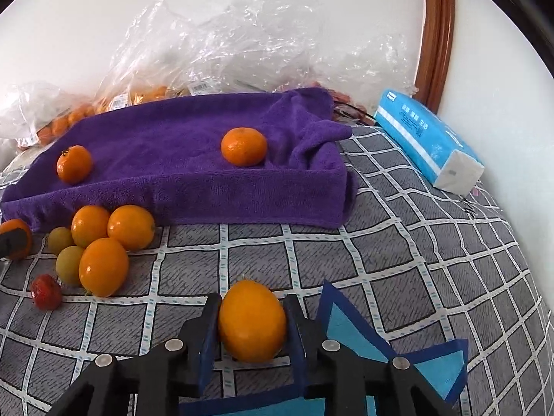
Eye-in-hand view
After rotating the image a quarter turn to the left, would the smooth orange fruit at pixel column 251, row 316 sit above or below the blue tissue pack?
Below
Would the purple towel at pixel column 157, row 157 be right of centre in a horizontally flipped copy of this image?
Yes
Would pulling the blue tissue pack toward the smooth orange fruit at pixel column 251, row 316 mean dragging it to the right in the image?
No
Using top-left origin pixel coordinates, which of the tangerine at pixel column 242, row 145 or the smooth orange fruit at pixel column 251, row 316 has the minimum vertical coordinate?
The tangerine
